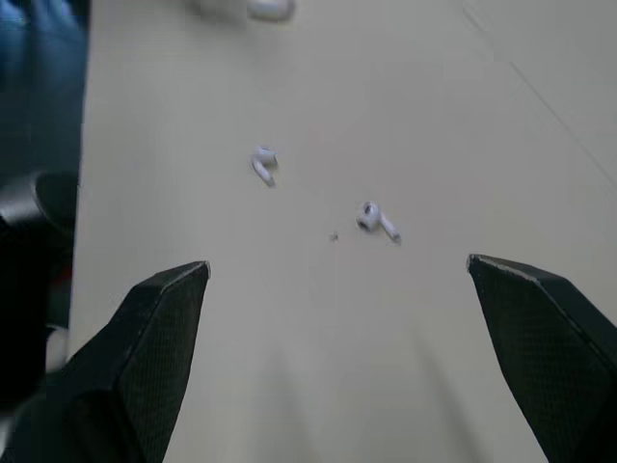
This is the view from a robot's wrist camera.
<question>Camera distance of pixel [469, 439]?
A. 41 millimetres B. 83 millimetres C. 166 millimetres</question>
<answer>C.</answer>
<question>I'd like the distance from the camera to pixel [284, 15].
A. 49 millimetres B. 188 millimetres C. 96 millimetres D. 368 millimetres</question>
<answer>D.</answer>
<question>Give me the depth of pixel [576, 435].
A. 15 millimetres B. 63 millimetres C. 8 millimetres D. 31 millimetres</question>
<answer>B.</answer>
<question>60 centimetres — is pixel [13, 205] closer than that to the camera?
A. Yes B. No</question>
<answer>A.</answer>
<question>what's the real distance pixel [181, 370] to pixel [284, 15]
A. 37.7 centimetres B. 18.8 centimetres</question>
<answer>A.</answer>
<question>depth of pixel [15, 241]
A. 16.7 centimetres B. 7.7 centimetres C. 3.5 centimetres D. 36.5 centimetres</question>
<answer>D.</answer>
